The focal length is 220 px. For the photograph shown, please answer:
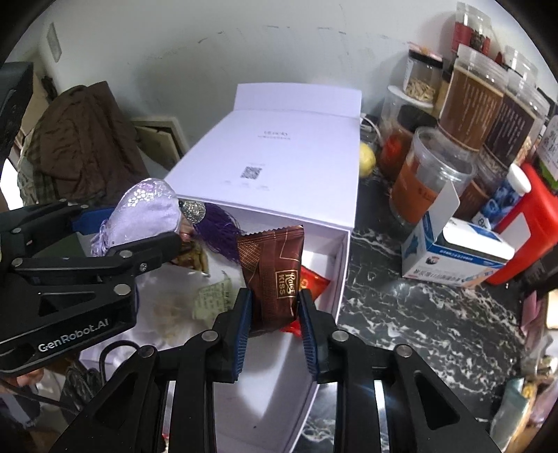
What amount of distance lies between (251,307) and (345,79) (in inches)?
16.05

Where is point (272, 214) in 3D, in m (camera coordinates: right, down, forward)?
(-0.002, -0.021, 0.194)

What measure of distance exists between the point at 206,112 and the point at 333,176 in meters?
0.541

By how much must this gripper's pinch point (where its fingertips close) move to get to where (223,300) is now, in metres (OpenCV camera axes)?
(-0.049, 0.022, 0.061)

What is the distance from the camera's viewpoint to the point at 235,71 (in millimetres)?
390

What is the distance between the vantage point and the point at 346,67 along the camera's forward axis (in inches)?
11.05

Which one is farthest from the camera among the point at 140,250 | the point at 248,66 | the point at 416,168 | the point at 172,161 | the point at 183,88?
the point at 172,161

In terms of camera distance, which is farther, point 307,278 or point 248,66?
point 248,66

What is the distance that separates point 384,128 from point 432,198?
0.557ft

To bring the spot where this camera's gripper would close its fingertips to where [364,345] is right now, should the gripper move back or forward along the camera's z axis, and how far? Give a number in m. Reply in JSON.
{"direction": "back", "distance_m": 0.061}

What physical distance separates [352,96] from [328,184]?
203 mm

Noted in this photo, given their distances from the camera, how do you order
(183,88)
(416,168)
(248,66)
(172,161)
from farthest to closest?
(172,161) > (183,88) > (248,66) > (416,168)

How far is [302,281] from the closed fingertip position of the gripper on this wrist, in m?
0.064

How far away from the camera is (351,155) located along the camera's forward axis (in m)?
0.228

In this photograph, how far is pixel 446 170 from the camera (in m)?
0.151

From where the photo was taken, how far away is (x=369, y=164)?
0.827 ft

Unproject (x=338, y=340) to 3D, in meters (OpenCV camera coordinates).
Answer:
(0.024, 0.039, 0.073)

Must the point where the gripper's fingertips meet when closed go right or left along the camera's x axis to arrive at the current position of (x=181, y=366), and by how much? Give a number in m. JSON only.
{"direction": "left", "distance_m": 0.032}

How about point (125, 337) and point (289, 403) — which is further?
point (125, 337)

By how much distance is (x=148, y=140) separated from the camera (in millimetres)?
782

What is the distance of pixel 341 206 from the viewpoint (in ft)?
0.620

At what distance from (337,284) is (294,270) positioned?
0.071 metres

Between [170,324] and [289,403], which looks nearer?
[289,403]

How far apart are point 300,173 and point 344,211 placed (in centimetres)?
6.4

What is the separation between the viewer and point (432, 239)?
0.152 metres

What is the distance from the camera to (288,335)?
18.9 cm

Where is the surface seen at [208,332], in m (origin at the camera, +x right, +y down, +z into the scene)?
(-0.027, 0.038, 0.078)
